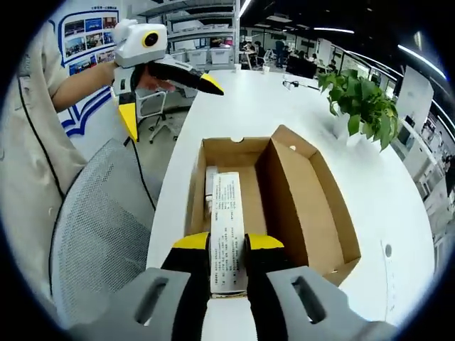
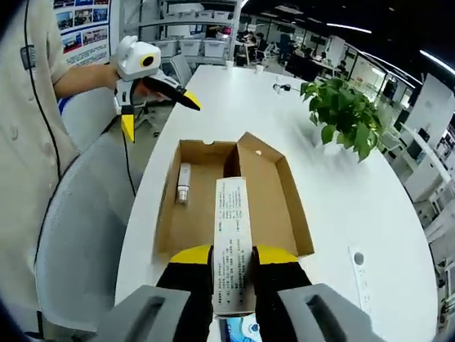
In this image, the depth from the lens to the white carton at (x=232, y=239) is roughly 11.5 centimetres.
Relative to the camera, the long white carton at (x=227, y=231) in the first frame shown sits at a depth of 11.4 centimetres.
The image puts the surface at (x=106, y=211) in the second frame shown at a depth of 32.8 centimetres.
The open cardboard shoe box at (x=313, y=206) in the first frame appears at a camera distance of 23.6 centimetres.
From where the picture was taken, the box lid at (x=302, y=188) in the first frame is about 24.9 centimetres away.
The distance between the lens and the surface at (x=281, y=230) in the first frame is 23.6 centimetres.
